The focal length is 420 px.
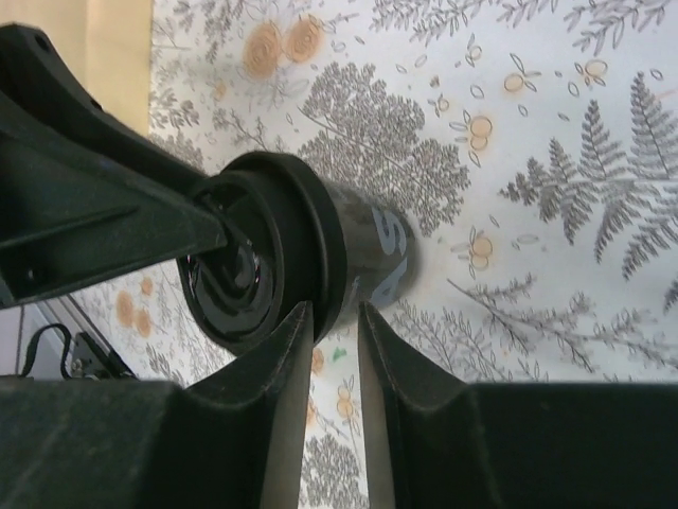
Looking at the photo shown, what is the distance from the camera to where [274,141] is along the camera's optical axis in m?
0.296

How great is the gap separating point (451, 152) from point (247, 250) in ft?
0.403

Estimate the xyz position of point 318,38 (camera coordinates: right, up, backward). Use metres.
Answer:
(-0.014, 0.143, -0.269)

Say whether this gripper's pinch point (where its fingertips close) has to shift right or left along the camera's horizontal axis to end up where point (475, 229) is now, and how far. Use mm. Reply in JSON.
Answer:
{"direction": "right", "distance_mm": 71}

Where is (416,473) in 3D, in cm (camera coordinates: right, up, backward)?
(1.1, -2.9, -5.7)

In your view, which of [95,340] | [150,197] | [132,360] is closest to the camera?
[150,197]

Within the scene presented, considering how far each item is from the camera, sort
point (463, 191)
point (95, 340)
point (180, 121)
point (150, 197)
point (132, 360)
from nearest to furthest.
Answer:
point (150, 197)
point (463, 191)
point (180, 121)
point (132, 360)
point (95, 340)

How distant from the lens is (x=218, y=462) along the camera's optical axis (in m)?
0.049

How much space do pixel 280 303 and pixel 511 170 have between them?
132 millimetres

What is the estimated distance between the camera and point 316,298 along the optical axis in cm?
14.6

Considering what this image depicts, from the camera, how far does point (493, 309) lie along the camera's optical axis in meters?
0.208

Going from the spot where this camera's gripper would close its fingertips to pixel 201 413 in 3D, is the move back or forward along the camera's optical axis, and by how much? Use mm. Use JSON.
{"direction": "back", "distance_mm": 107}

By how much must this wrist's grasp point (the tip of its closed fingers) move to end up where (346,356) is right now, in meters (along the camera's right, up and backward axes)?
(0.006, -0.043, -0.116)

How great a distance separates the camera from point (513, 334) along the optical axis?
0.665 ft

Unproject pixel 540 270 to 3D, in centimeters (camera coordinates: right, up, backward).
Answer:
(9.4, -0.6, -19.4)

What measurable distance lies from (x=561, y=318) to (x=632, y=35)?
0.400ft

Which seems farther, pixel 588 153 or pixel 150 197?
pixel 588 153

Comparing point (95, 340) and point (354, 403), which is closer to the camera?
point (354, 403)

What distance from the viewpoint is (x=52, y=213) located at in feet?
0.503

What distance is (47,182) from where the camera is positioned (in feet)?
0.492

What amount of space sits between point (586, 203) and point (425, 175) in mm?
80

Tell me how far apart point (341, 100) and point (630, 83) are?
15.1 centimetres

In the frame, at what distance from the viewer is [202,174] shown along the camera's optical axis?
0.654 feet

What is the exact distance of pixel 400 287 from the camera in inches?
9.04

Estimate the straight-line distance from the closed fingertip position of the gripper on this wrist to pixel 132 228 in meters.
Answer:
0.086

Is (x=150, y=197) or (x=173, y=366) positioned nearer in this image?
(x=150, y=197)

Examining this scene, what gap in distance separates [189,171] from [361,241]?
8.9 cm
